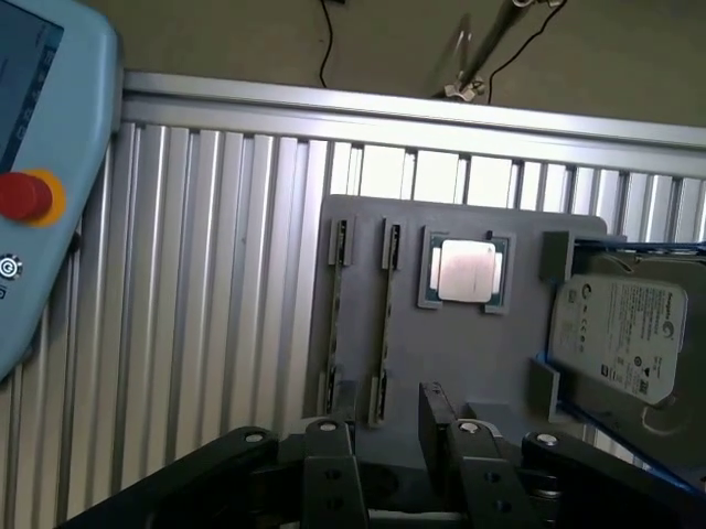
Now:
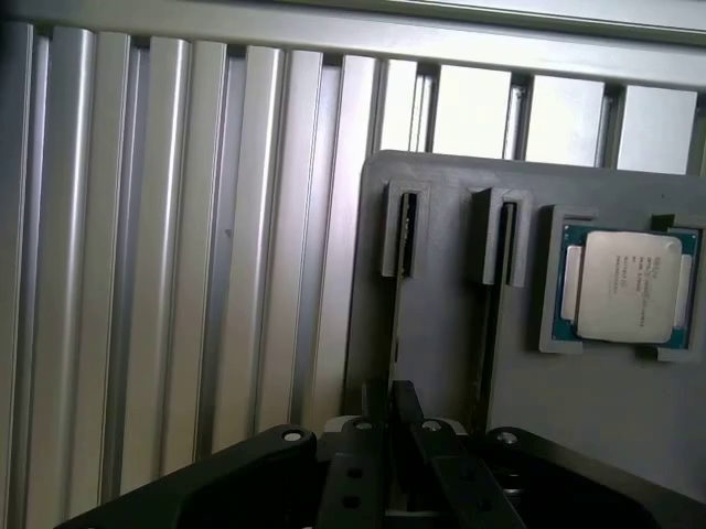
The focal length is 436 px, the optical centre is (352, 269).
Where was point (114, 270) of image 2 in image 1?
[178, 264]
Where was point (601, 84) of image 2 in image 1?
[456, 155]
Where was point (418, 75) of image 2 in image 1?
[353, 150]
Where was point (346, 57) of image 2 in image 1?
[310, 141]
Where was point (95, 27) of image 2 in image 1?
[169, 124]
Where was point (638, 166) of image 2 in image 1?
[476, 202]
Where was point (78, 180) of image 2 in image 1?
[158, 212]
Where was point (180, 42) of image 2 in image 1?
[217, 133]
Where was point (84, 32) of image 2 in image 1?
[163, 128]
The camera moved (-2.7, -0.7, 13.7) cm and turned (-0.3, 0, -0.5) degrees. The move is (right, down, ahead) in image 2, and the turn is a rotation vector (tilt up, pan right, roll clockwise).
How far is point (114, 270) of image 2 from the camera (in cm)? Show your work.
Match in image 1: (178, 264)
Lens distortion: small
Without the rotation = (178, 264) rotated by (0.3, 0, 0.5) degrees = (178, 260)
Shift in x = 178 - 114 = 64 px
Pixels from centre = 178 - 352 = -174 px
Depth = (focal length · move right - pixels from centre · move ahead) / shift = (436 · (-2.7) - (-174) · 13.7) / 64 = (-1177.2 - (-2383.8)) / 64 = 1206.6 / 64 = 18.9 cm
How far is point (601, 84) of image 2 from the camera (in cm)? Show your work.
Match in image 1: (456, 155)
Lens distortion: small
Without the rotation = (456, 155) rotated by (0.3, 0, 0.5) degrees = (457, 153)
Shift in x = 457 - 601 = -144 px
Pixels from centre = 457 - 352 = 105 px
Depth = (focal length · move right - pixels from centre · move ahead) / shift = (436 · (-2.7) - 105 · 13.7) / (-144) = (-1177.2 - 1438.5) / (-144) = -2615.7 / (-144) = 18.2 cm
